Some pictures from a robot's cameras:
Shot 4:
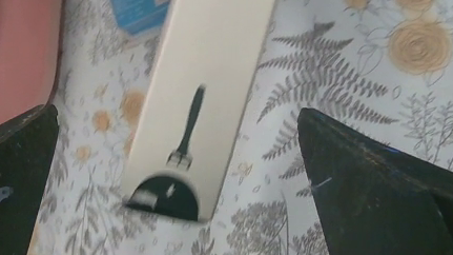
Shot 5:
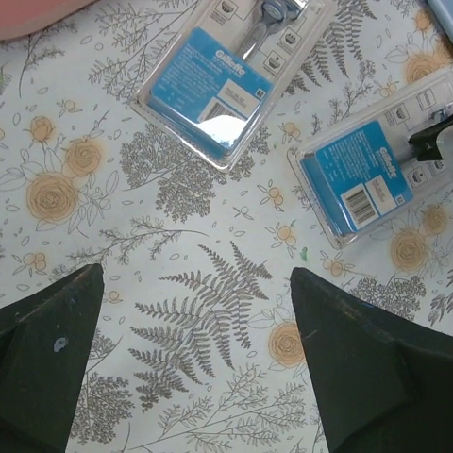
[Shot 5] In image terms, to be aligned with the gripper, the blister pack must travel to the left.
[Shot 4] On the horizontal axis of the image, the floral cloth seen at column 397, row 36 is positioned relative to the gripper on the right.
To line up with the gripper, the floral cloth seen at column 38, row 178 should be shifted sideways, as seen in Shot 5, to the right.
